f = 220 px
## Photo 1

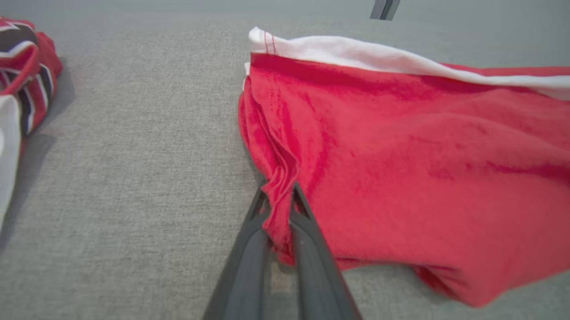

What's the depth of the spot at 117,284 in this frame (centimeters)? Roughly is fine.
9
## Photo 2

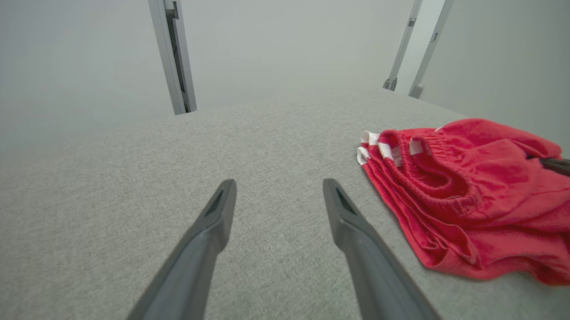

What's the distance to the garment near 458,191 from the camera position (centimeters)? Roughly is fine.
17
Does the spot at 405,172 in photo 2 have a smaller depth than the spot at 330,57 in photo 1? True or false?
false
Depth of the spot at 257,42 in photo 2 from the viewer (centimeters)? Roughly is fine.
63
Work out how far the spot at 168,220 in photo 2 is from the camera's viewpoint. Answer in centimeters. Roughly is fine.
16
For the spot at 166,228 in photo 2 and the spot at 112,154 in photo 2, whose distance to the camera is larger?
spot at 112,154 in photo 2
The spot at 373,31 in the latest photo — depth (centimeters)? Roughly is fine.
86
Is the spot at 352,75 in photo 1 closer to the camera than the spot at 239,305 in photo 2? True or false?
false
